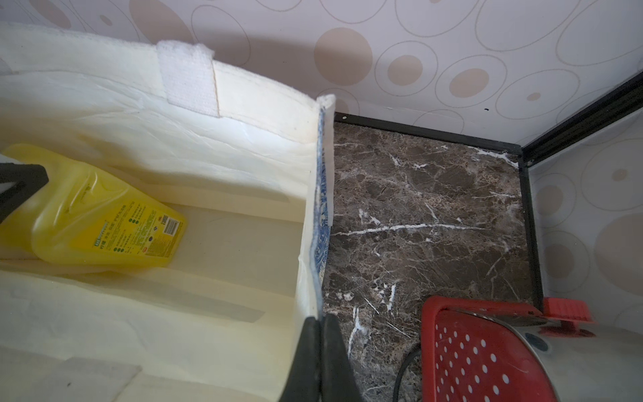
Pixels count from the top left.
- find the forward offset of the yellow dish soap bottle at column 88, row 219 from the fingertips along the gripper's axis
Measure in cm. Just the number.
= 12.4
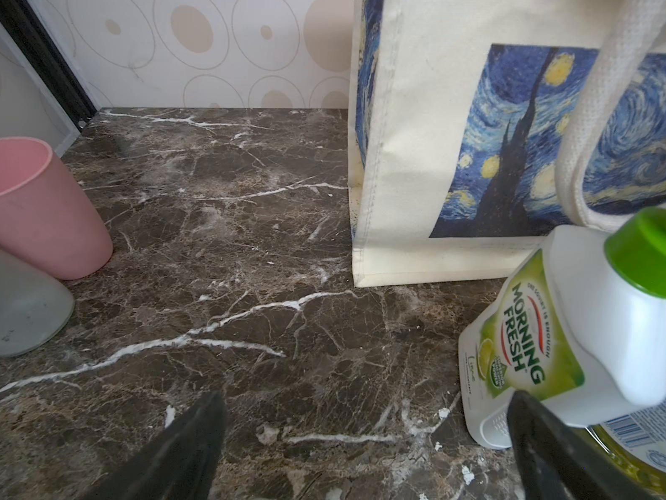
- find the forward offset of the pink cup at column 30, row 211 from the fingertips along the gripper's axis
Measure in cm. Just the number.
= 14.0
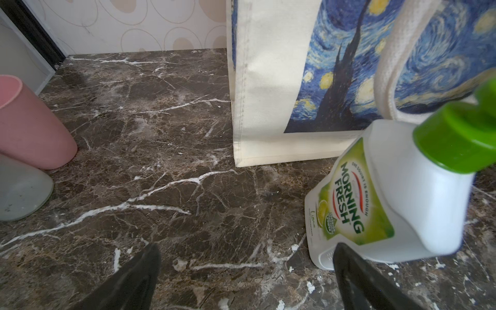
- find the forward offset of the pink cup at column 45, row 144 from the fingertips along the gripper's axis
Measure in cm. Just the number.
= 14.9
